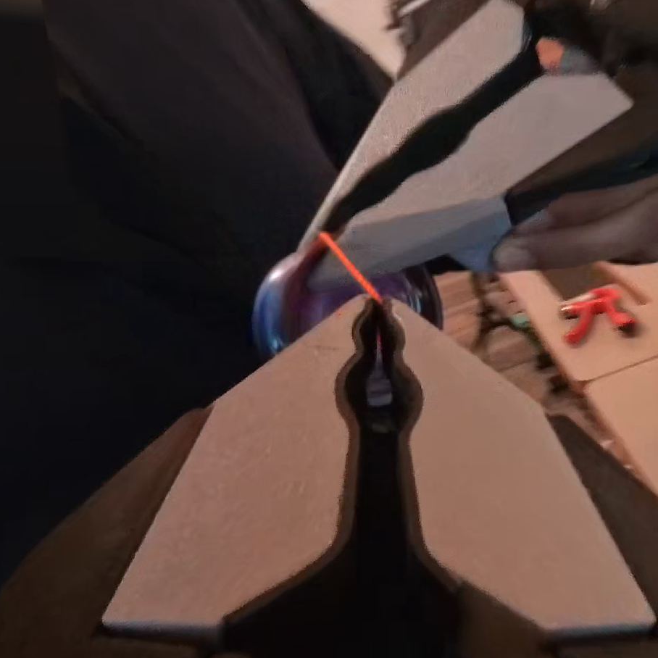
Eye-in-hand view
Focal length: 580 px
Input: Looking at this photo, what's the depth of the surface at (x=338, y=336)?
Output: 11.7 cm.
